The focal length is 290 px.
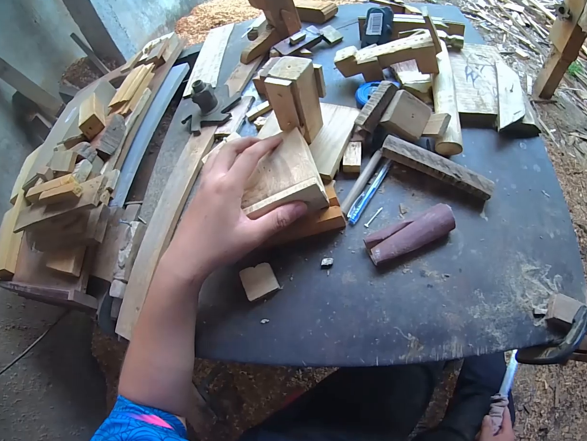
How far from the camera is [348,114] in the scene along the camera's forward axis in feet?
1.24

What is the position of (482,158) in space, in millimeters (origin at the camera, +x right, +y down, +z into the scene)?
(255, -90, 336)

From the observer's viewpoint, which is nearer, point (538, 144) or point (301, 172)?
point (301, 172)

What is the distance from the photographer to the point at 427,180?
34.1 centimetres

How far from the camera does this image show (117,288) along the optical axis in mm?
354

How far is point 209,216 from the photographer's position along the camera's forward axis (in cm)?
27.0

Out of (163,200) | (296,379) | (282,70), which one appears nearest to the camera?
(282,70)

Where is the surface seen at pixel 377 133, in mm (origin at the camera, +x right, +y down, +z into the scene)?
(114, -122, 383)

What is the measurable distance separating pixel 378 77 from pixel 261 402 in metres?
1.03

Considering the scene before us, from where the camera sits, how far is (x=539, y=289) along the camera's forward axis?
9.68 inches

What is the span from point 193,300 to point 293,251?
0.421 feet

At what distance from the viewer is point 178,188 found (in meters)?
0.41

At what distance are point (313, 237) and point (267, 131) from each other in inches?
6.33

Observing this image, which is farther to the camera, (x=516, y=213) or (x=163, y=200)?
(x=163, y=200)

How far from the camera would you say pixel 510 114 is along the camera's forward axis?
12.53 inches

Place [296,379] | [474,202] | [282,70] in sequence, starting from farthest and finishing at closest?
[296,379] > [474,202] > [282,70]

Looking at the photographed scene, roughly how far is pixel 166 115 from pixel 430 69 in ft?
1.88

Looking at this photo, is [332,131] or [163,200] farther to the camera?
[163,200]

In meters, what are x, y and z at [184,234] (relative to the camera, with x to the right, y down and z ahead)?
(-0.107, 0.013, 0.273)

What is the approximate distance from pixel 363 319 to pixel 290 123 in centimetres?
23.4

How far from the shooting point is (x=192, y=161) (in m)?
0.43

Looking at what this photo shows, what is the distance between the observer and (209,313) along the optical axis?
1.097 ft

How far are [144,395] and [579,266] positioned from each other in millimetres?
567
